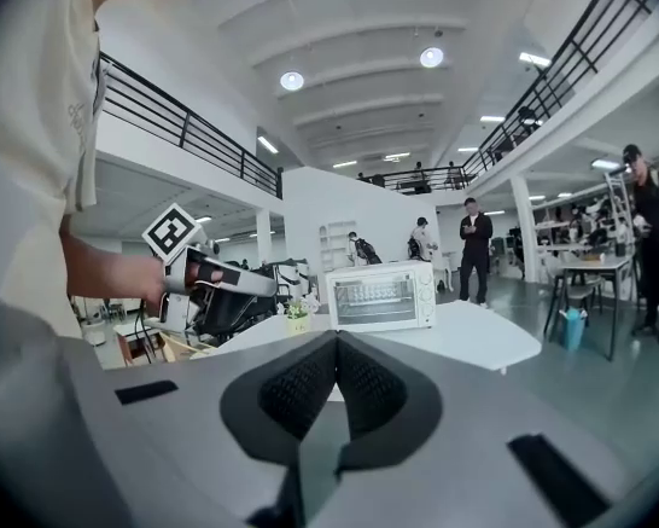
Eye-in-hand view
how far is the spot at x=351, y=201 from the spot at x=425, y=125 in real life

16.6 ft

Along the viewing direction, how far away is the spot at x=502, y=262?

15.3 ft

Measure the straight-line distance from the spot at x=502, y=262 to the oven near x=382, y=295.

22.0 ft

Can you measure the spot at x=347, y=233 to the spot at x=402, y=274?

12.0 ft

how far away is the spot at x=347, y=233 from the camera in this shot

13.8 ft

